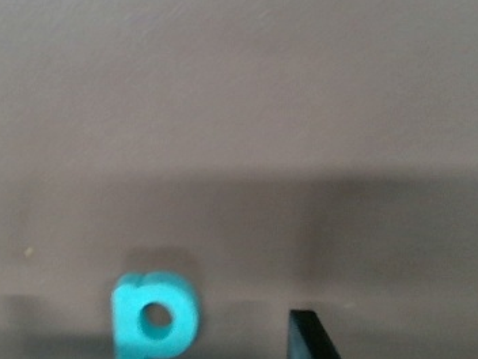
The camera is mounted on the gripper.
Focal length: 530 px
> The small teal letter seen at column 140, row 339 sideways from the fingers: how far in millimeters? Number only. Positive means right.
1
